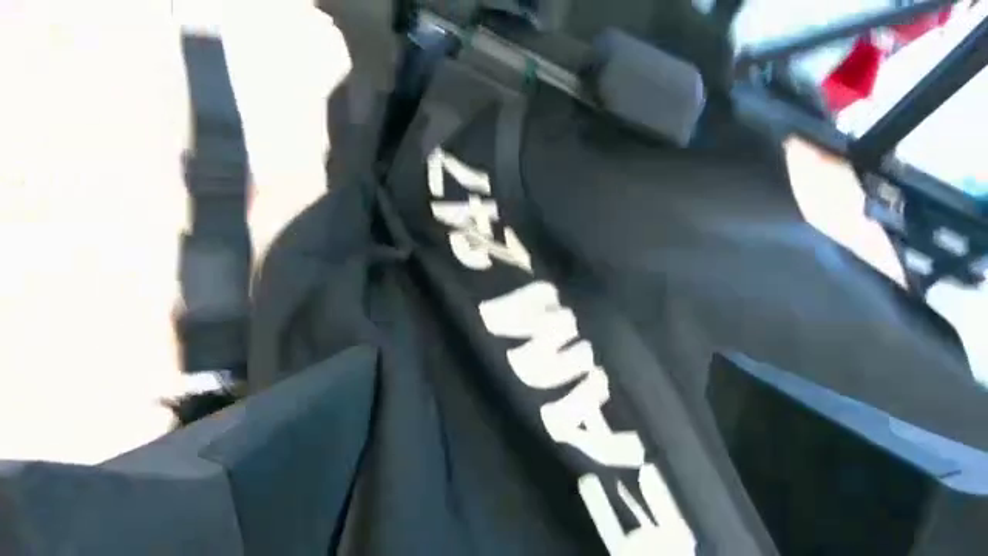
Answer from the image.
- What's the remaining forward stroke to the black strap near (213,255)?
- around 12.6cm
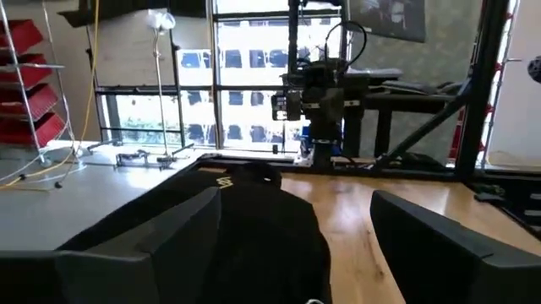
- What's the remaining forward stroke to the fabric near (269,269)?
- around 12.0cm
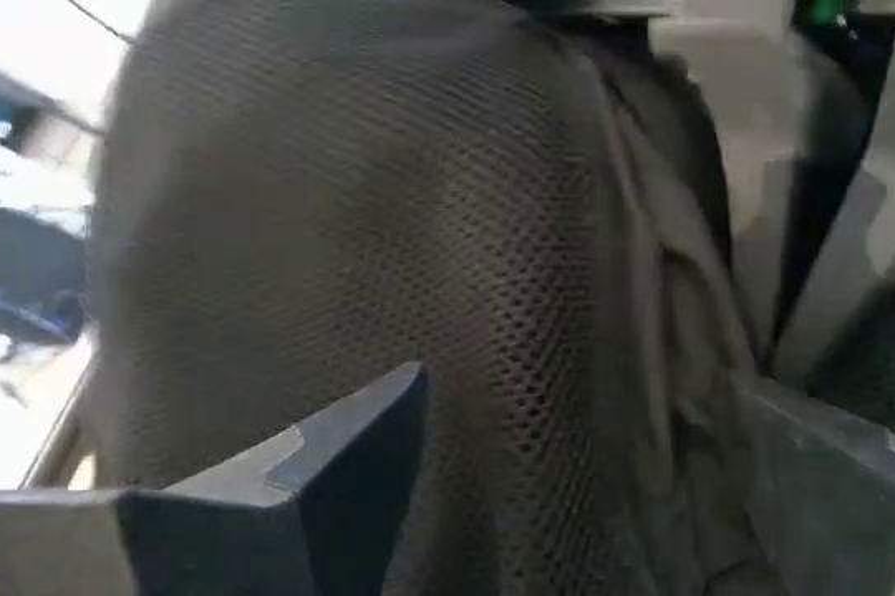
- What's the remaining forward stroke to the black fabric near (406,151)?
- around 2.8cm
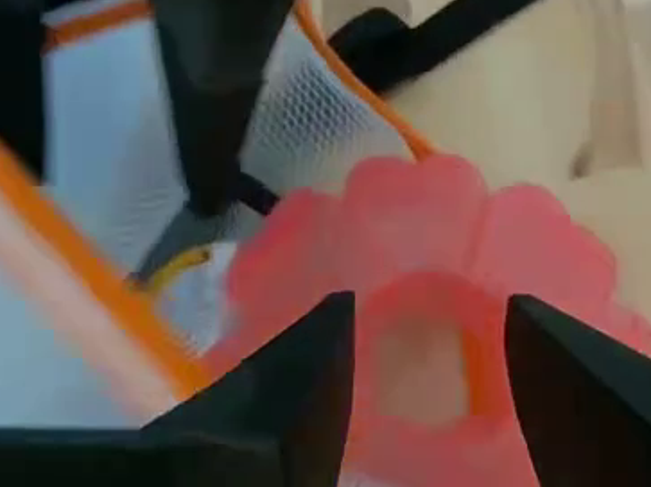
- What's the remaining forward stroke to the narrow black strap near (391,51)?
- around 19.4cm
